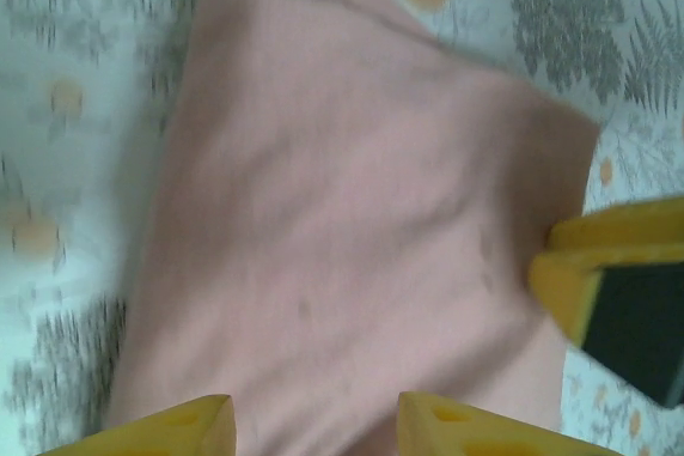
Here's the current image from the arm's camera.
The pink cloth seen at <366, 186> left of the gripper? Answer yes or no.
no

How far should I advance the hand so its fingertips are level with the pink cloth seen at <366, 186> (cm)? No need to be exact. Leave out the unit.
9

